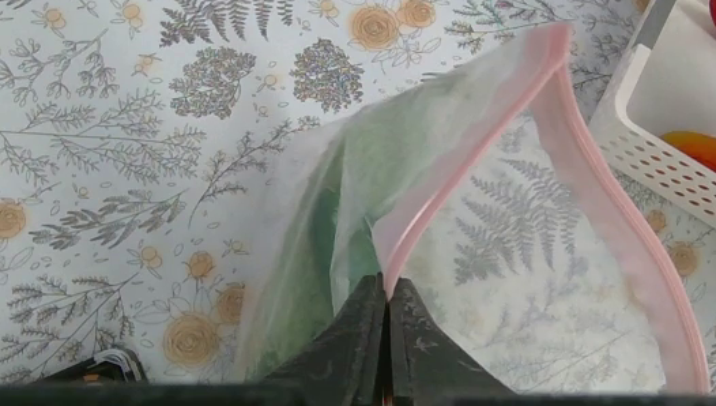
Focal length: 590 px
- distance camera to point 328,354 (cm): 9.2
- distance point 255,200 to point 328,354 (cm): 37.3
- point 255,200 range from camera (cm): 45.7
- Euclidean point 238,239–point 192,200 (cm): 4.6
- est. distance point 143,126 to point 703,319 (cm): 48.3
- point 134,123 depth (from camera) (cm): 46.0
